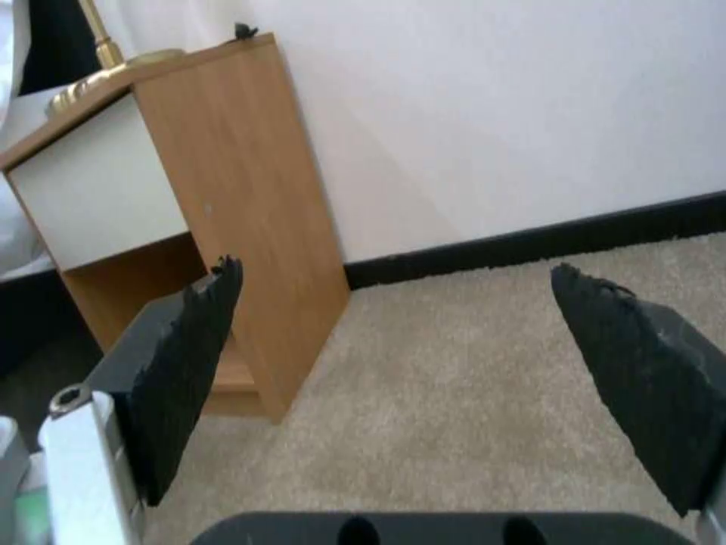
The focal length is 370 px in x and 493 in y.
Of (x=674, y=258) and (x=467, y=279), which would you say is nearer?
(x=674, y=258)

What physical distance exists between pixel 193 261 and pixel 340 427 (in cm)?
58.0

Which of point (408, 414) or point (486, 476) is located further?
point (408, 414)

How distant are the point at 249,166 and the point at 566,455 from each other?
53.7cm

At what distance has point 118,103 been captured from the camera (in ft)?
1.532

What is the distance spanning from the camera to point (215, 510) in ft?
1.701

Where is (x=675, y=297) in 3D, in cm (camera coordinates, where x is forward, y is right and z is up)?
(49.4, 42.3, -2.5)

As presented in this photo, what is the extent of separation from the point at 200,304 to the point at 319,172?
0.706m

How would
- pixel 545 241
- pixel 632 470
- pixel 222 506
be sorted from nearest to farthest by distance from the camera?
1. pixel 632 470
2. pixel 222 506
3. pixel 545 241

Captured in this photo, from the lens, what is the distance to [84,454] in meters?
0.061

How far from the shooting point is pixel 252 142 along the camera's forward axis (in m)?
0.614

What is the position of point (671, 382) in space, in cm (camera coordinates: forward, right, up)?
(7.7, 6.5, -1.7)

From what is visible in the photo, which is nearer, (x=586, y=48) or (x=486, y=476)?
(x=486, y=476)

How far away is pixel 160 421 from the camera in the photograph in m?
0.079

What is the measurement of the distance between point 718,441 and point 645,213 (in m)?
0.648

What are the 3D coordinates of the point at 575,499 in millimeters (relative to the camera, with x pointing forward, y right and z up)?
(358, 208, -167)

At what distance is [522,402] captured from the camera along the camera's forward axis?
465 mm

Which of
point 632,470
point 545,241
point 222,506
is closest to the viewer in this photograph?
point 632,470

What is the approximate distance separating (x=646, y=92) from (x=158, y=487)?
26.50 inches

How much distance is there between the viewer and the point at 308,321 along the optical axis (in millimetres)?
703

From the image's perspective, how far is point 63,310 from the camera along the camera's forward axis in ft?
2.513

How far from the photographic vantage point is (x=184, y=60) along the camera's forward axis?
514mm

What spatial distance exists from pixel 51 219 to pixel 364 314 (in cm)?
57.1
